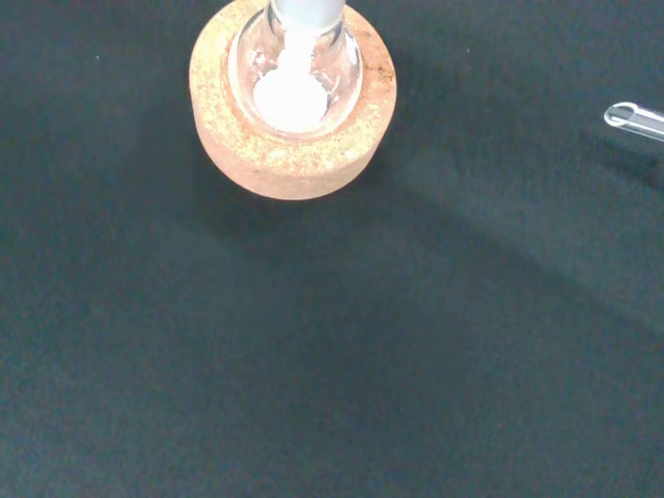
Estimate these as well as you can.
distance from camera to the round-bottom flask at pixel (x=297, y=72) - 22cm
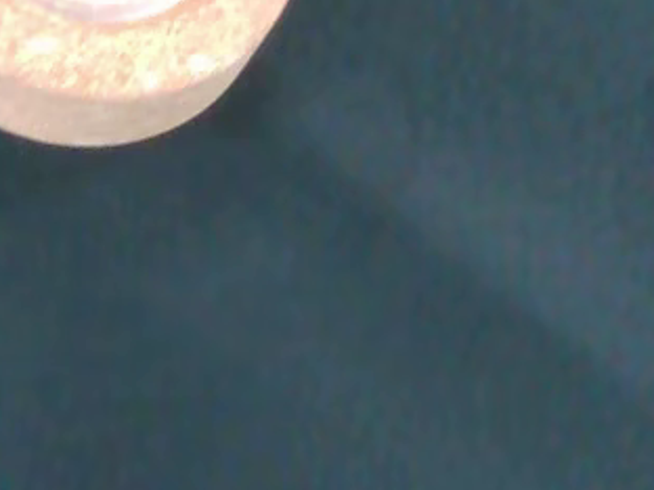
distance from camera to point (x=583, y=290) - 28cm
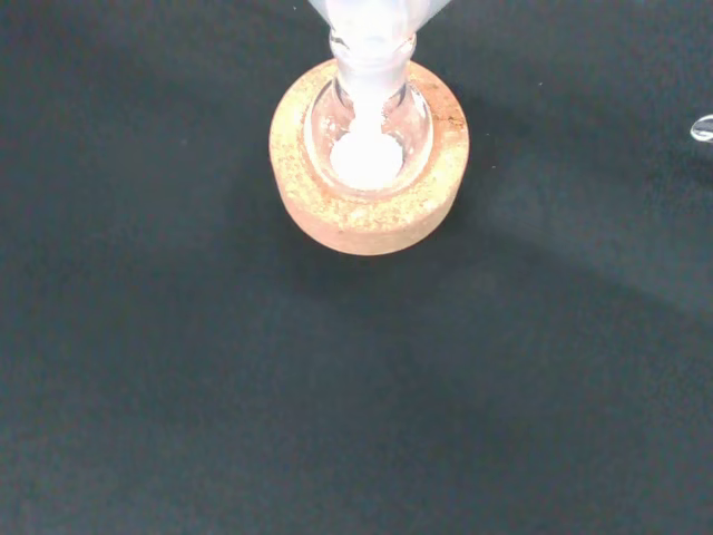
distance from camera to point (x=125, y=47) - 31cm
